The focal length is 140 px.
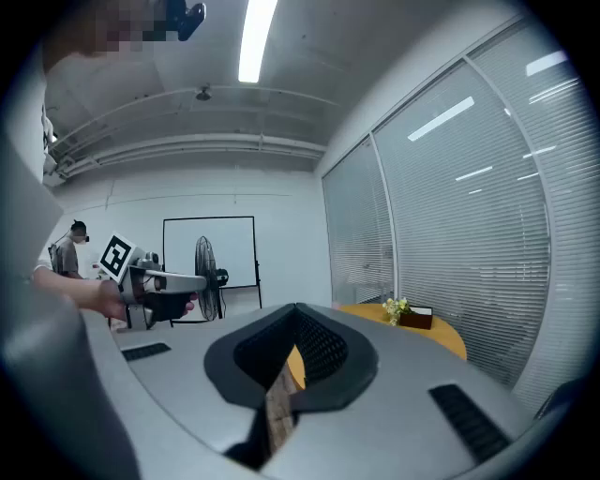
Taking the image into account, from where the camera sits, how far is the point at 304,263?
7.528 ft

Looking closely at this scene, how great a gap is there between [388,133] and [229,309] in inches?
116.36

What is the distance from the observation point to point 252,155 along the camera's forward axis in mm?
2254

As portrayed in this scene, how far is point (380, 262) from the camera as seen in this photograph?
4.242 ft

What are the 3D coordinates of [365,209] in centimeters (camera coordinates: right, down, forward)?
(72.5, -30.5, 147.0)

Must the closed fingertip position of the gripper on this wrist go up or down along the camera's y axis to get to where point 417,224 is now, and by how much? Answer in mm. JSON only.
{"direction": "up", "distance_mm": 152}

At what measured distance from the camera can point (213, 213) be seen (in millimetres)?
1981

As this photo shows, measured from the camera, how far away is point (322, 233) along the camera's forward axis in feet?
7.679

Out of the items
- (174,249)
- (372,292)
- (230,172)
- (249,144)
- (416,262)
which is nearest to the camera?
(416,262)

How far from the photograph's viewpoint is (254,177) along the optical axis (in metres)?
2.230

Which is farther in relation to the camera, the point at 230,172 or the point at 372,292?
the point at 230,172

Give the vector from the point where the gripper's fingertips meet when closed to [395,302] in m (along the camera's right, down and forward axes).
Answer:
(0.612, 0.359, 0.645)

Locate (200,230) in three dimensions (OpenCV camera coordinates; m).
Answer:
(-1.298, -0.092, 1.642)

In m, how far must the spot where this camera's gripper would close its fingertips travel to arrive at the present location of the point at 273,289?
2.194

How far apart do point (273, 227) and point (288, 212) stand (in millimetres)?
358

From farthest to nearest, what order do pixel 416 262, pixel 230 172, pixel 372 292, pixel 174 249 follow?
1. pixel 230 172
2. pixel 174 249
3. pixel 372 292
4. pixel 416 262

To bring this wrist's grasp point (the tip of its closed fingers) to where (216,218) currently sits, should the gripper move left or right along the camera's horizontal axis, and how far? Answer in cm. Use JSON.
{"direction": "left", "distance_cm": 109.0}

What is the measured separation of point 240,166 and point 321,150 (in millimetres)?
1372

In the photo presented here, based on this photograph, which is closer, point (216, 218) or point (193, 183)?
point (216, 218)

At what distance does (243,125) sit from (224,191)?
1.274 meters

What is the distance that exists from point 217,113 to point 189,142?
976mm

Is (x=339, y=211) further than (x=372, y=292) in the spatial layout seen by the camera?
Yes

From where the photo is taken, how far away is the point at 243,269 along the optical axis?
5.820ft

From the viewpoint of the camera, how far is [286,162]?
7.982 ft

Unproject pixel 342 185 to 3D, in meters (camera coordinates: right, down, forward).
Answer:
(0.586, -0.705, 1.817)

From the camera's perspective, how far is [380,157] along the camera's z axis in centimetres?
118.6

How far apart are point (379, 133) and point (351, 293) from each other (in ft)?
6.198
